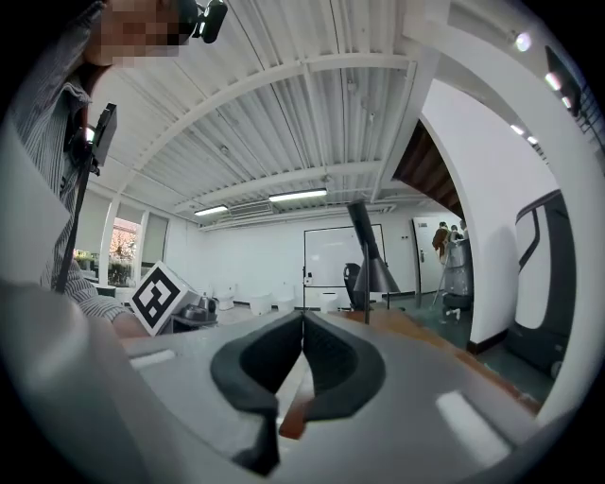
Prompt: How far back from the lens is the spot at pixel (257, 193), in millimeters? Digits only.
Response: 3302

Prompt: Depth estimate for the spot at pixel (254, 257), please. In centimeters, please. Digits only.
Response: 414.9

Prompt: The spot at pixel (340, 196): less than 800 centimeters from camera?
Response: yes

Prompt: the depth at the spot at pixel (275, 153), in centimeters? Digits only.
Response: 213.8

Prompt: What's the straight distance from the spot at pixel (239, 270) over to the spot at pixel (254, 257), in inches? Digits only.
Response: 27.1

